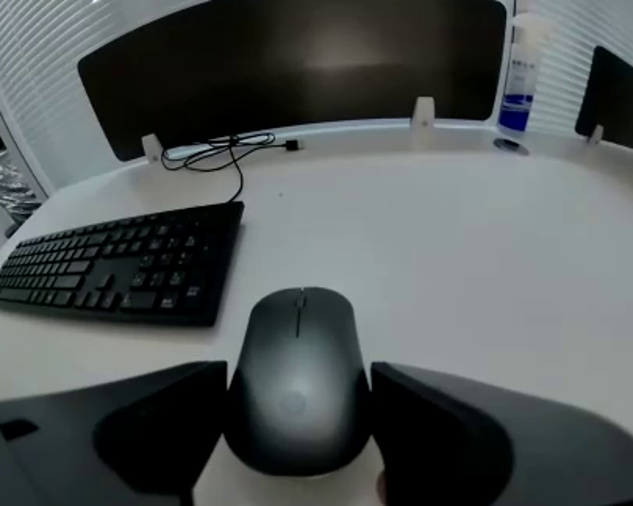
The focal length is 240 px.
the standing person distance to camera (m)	Not visible
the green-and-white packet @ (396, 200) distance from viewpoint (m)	Not in view
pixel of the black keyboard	(125, 261)
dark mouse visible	Yes
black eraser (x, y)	Not found
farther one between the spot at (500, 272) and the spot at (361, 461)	spot at (500, 272)
